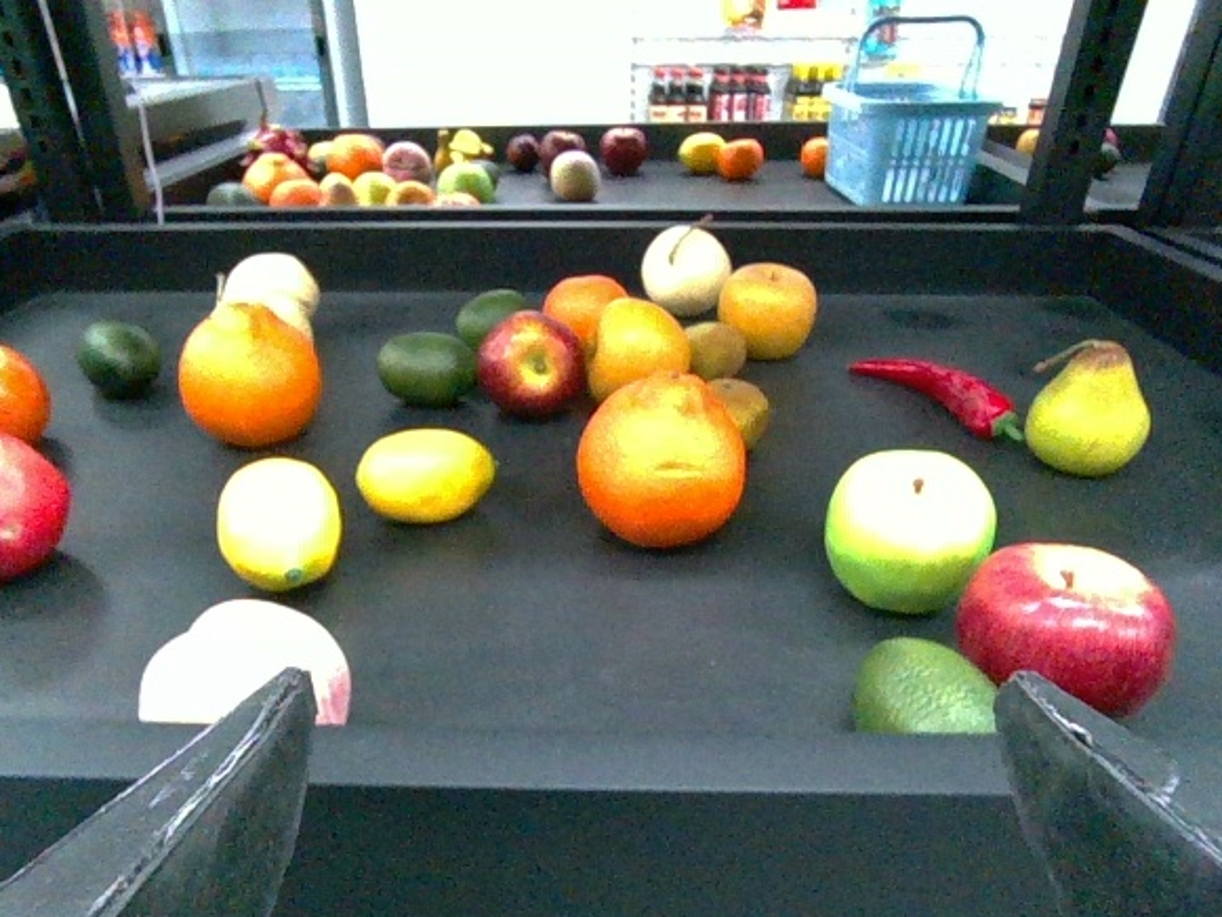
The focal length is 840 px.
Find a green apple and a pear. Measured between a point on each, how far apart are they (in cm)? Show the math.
Green apple: pixel (909, 524), depth ≈ 40.8 cm
Pear: pixel (1086, 411), depth ≈ 55.0 cm
Difference in the image plane ≈ 18.9 cm
Depth difference = 55.0 - 40.8 = 14.2 cm
Distance = √(difference in the image plane² + depth difference²) = √(18.9² + 14.2²) = 23.6 cm
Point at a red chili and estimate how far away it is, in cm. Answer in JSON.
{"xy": [939, 390], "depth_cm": 66.5}
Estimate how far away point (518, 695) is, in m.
0.390
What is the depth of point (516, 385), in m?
0.623
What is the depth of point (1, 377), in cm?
58.4
